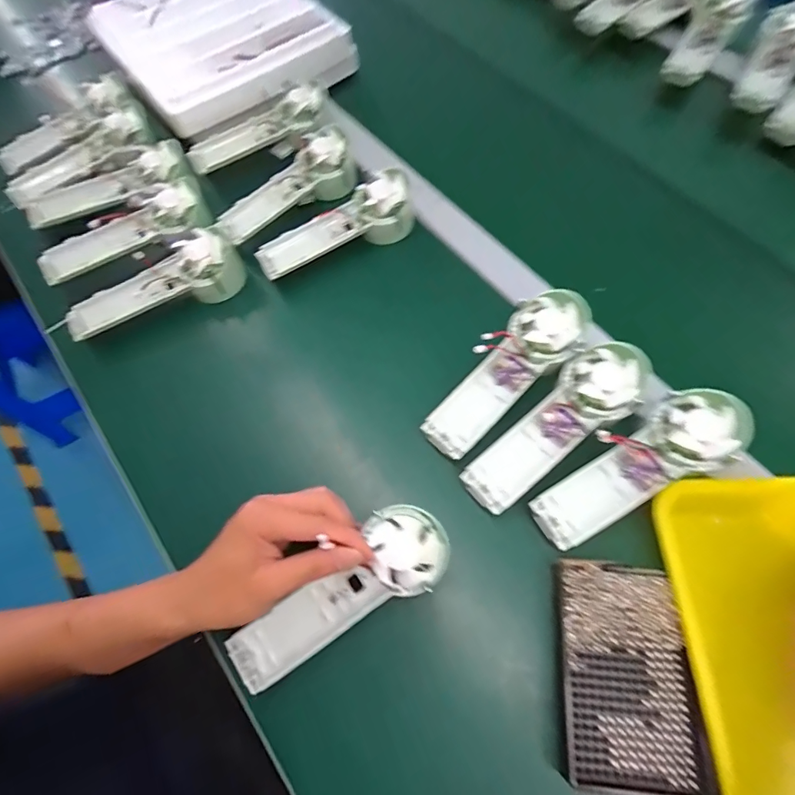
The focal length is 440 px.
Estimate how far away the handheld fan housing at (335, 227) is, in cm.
47.3
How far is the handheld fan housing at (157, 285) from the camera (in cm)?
46.0
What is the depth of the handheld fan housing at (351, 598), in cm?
32.4
